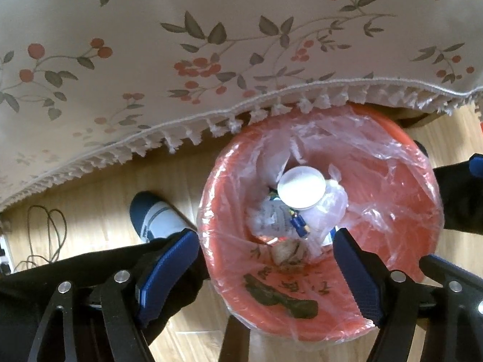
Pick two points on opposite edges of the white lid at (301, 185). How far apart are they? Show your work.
True size ≈ 8.6 cm
Edges: (285, 203), (317, 170)
Size in pixels = √((317 - 285)² + (203 - 170)²) = 46 px
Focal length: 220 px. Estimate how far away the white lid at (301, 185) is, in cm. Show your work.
Distance from the camera = focal length · true size / size in pixels = 220 · 8.6 / 46 = 41.1 cm
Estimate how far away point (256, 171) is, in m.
0.328
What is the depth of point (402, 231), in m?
0.275
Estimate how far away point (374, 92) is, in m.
0.191
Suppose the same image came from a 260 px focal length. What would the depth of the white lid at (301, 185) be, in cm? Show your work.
Distance from the camera = focal length · true size / size in pixels = 260 · 8.6 / 46 = 48.6 cm
